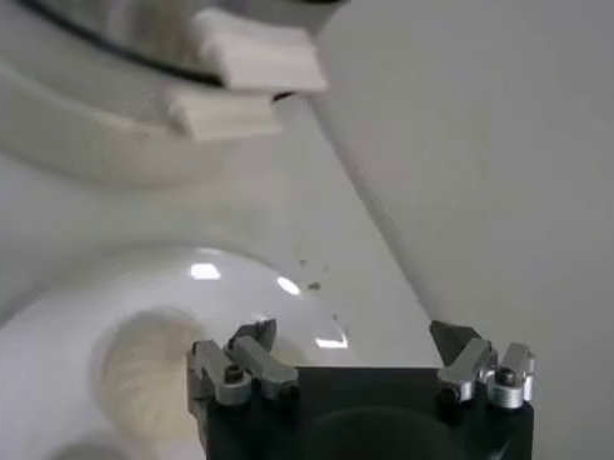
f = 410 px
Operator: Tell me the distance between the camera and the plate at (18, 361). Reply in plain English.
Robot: The depth is 0.256 m.
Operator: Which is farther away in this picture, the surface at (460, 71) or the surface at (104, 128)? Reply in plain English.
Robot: The surface at (460, 71) sits farther back.
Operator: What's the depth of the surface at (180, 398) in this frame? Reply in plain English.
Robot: Close to 0.307 m.
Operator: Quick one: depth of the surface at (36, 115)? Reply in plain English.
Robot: Looks like 0.343 m.
